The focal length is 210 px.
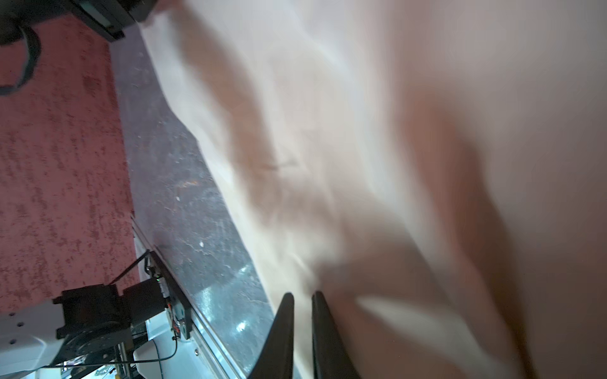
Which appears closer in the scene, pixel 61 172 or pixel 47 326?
pixel 47 326

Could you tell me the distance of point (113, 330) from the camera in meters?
0.308

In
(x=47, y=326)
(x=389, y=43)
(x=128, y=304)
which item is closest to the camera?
(x=389, y=43)

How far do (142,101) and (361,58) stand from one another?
1.353 ft

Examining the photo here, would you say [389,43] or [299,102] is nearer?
[389,43]

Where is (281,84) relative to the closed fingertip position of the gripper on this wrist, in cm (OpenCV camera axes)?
(-0.7, -9.2, 0.0)

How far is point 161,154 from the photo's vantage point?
0.330 m

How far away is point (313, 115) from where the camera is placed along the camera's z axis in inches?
3.43

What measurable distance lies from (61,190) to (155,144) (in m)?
0.366

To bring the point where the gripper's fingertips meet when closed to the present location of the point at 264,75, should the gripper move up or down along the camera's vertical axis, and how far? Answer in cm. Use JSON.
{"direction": "up", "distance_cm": 9.9}

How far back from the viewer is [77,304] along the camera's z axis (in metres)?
0.296

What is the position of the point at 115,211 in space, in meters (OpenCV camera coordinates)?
(-0.505, 0.070, 0.583)

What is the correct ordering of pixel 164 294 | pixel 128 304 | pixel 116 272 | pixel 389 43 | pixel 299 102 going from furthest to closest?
1. pixel 116 272
2. pixel 164 294
3. pixel 128 304
4. pixel 299 102
5. pixel 389 43

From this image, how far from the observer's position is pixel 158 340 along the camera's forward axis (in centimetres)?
59.5

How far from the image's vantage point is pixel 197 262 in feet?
0.971

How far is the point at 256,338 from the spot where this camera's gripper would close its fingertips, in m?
0.157

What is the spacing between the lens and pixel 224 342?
0.271m

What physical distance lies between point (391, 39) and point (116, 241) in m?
0.788

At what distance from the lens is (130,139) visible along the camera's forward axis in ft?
1.514

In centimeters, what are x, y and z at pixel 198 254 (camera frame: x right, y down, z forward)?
(-13.8, 8.9, 28.9)

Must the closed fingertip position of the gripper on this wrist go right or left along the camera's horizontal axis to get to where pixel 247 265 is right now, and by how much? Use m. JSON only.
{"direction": "left", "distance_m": 0.049}

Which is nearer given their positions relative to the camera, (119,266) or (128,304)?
(128,304)

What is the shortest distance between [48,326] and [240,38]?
400 millimetres

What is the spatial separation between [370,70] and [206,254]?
27.2 cm

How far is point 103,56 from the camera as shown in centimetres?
50.0

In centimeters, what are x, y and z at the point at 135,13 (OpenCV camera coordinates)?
(-11.1, -10.8, 14.3)

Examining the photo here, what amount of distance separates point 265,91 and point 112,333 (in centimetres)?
40.5
